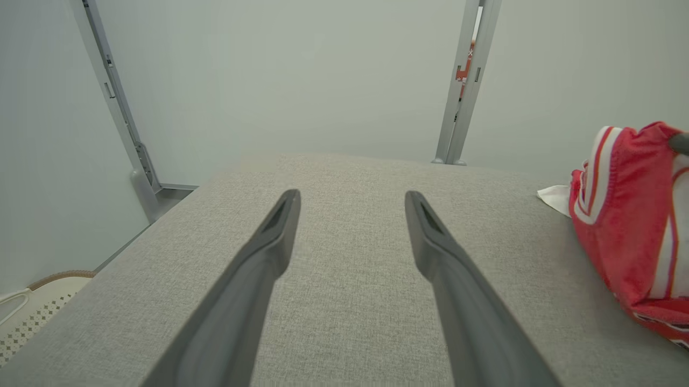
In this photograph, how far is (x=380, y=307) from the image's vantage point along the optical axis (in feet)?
0.721

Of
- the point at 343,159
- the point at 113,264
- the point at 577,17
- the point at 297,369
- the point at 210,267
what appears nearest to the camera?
the point at 297,369

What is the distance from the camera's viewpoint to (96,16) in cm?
66.4

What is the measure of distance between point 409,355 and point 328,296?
0.255ft

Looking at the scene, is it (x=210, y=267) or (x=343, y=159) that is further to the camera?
(x=343, y=159)

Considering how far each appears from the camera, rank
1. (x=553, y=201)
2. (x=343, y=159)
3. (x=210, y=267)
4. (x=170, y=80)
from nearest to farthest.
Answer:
1. (x=210, y=267)
2. (x=553, y=201)
3. (x=343, y=159)
4. (x=170, y=80)

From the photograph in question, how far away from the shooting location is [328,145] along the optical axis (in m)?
0.807

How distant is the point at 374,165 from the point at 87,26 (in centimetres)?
66.9

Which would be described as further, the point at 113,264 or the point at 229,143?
the point at 229,143

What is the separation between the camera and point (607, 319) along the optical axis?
0.208m

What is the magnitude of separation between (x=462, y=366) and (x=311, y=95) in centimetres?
74.9

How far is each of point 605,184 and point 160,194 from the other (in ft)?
3.807

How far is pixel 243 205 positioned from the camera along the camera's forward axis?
34.8 centimetres

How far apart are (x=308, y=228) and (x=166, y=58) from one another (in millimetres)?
743

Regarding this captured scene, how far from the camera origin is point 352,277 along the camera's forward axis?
244mm

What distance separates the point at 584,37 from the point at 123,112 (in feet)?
4.246

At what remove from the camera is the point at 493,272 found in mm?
248

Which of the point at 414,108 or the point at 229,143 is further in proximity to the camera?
the point at 229,143

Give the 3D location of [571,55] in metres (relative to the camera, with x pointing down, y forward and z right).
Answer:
(-0.314, 0.613, 0.548)

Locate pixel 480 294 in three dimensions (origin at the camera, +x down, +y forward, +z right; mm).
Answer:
(26, 62, 33)

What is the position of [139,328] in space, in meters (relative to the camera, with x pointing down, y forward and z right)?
(0.117, 0.205, -0.167)

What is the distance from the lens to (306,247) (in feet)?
0.909

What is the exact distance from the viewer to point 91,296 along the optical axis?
23.4 centimetres
